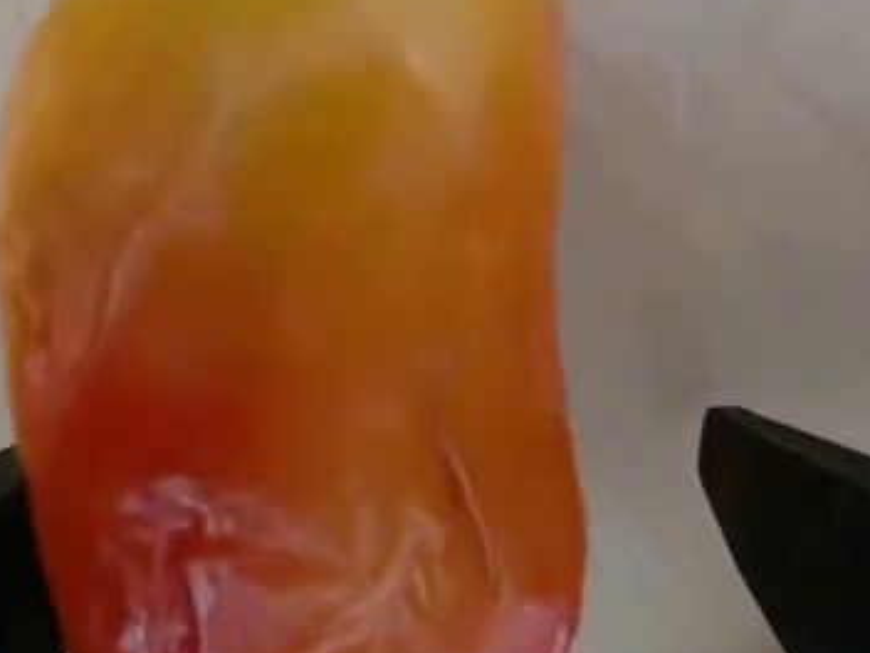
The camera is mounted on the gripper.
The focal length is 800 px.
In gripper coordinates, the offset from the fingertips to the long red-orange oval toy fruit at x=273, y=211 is 0.6 inches left, 1.6 inches up and 1.3 inches back.
